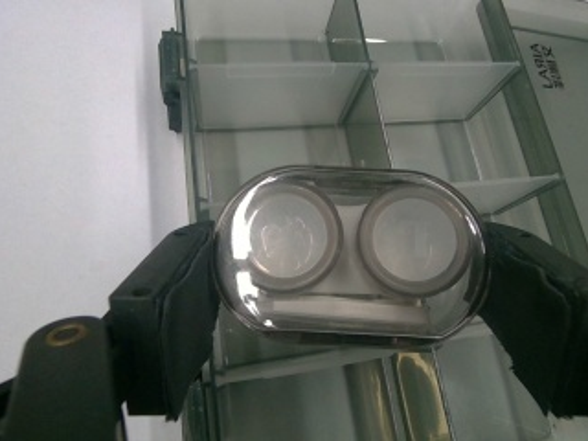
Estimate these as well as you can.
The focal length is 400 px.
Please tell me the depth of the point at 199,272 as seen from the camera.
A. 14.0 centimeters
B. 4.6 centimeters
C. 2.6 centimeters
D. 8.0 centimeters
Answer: D
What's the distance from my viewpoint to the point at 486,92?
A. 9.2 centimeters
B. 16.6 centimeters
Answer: B
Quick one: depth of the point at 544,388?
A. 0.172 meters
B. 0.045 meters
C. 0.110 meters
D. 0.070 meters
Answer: D
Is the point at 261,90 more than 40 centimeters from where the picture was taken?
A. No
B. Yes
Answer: A
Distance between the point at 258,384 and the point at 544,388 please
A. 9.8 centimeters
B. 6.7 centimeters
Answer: A
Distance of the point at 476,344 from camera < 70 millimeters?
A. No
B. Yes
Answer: A
